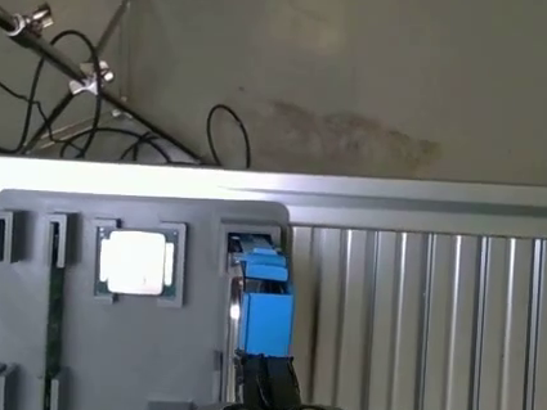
Prompt: What's the distance to the spot at (512,188) from the camera position? Use m.
Response: about 0.39 m

Prompt: Camera-to-spot at (430,4) range? Use m.
Response: about 1.25 m

Prompt: Range to the spot at (368,98)? Use m.
Response: about 1.23 m

